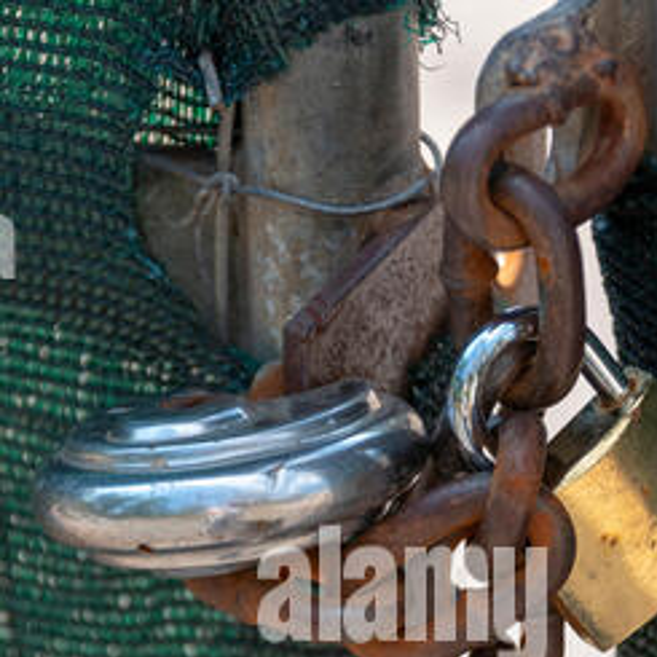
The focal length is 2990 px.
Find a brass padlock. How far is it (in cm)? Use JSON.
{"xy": [615, 484], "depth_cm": 59.1}
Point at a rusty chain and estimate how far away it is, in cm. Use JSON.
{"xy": [508, 492], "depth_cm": 53.5}
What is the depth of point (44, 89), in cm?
64.1
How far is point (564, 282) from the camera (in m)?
0.530
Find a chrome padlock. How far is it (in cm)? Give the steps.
Pixel: (229, 475)
Opposite edges: (36, 508), (430, 443)
Apparent size = sqrt((430 - 36)^2 + (508 - 443)^2) = 399 px
Real size ≈ 7.3 cm
Distance = focal length * real size / apparent size = 2990 * 7.3 / 399 = 54.7 cm
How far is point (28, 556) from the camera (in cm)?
71.2
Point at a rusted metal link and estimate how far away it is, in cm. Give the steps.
Pixel: (551, 285)
Opposite edges: (502, 164), (548, 406)
Apparent size = sqrt((548 - 502)^2 + (406 - 164)^2) = 246 px
Real size ≈ 4.4 cm
Distance = focal length * real size / apparent size = 2990 * 4.4 / 246 = 53.5 cm
